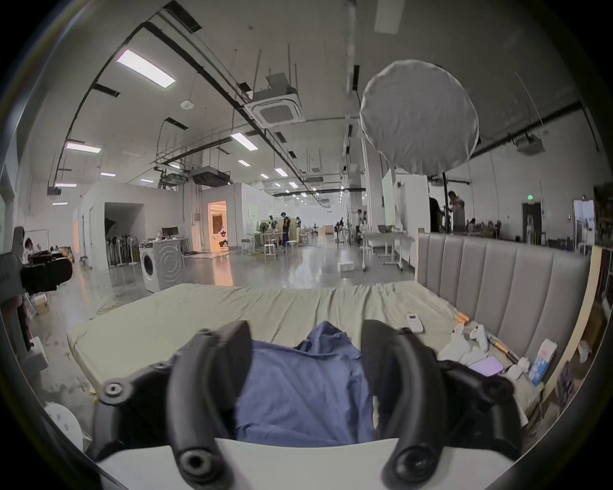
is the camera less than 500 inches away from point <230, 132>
Yes.
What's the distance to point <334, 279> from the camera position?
Looks like 309.0 centimeters.
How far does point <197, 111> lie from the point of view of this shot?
It's about 440.9 centimeters away.
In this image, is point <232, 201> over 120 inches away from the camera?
Yes.
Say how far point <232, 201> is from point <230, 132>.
Somewhere around 295.3 centimeters.
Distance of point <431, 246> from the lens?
I'd say 93.5 centimeters.
